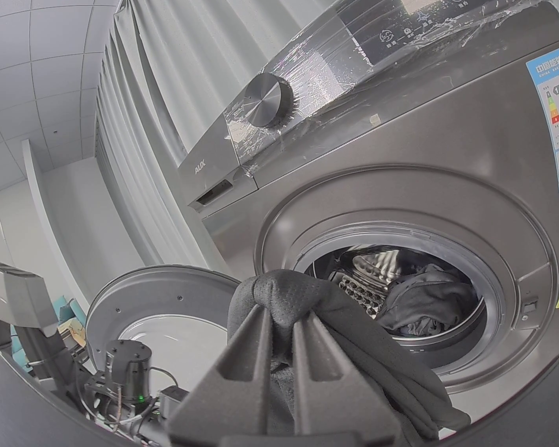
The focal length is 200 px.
what depth is point (93, 214) at
I need it in inches. Number only. -> 115.2
Between point (261, 263) and point (176, 222), what's the distance in inches? Number only. -> 47.1
Find the distance between point (93, 214) and point (138, 55). I need it in inches. Number only. -> 127.7
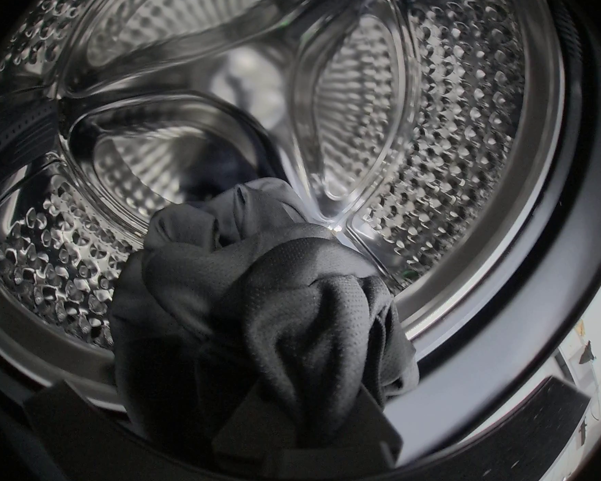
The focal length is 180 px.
what depth is point (224, 164) at
I need it in inches. Number only. -> 8.3
Between point (224, 164) and point (340, 99), what's the distance in inches? Number only. -> 6.8
Find the distance between point (332, 174) and point (319, 89). I need it in inches. Number only. -> 5.0
